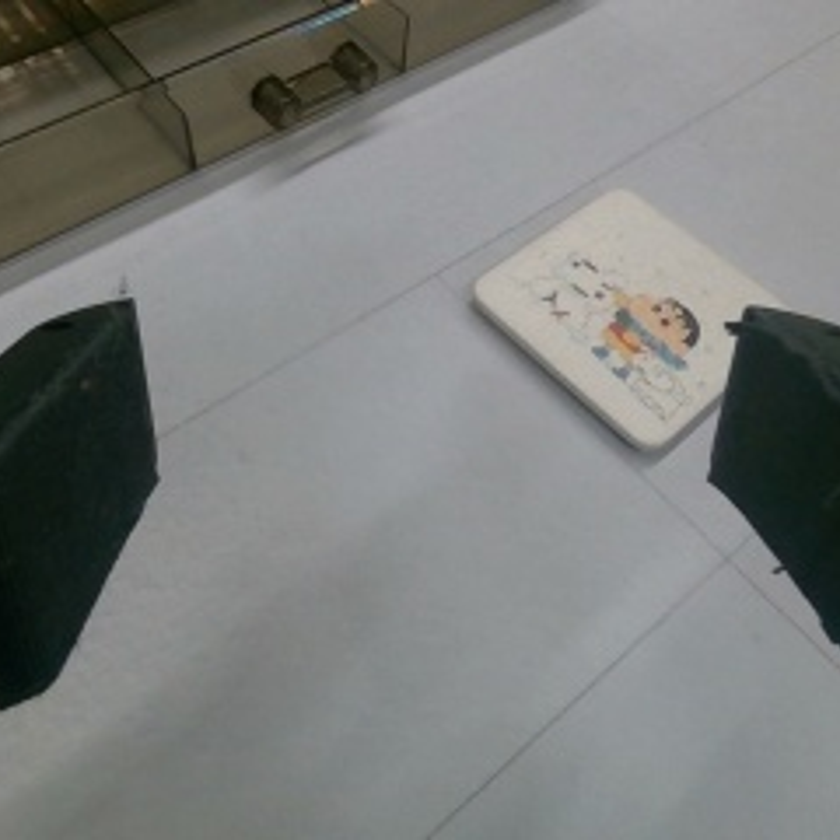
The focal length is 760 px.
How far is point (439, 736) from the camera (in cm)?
13.3
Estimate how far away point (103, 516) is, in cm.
9.0
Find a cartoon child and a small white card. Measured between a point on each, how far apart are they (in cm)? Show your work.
Cartoon child: pixel (656, 327), depth: about 17.6 cm
Small white card: pixel (614, 299), depth: about 18.0 cm
Gap in the image plane: about 1.1 cm
Depth gap = 18.0 - 17.6 = 0.4 cm
Distance = sqrt(gap in the image plane^2 + depth gap^2) = sqrt(1.1^2 + 0.4^2) = 1.2 cm
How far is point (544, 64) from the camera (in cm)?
23.0
